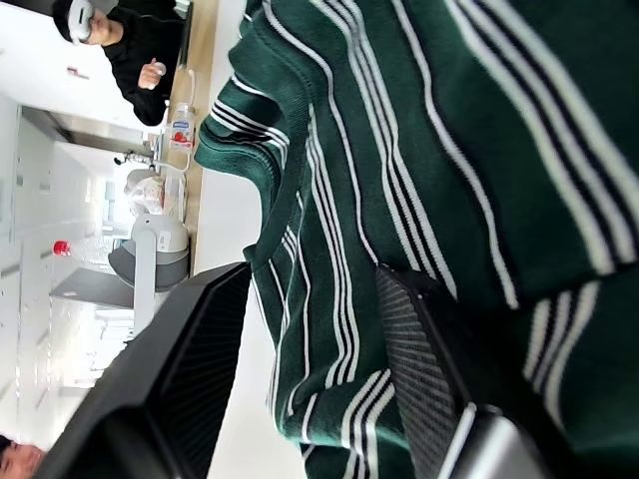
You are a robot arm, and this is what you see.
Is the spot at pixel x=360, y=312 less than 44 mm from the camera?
No
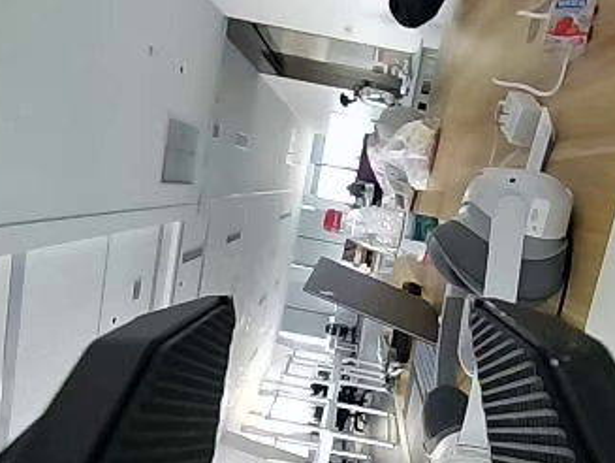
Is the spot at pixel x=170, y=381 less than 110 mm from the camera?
Yes
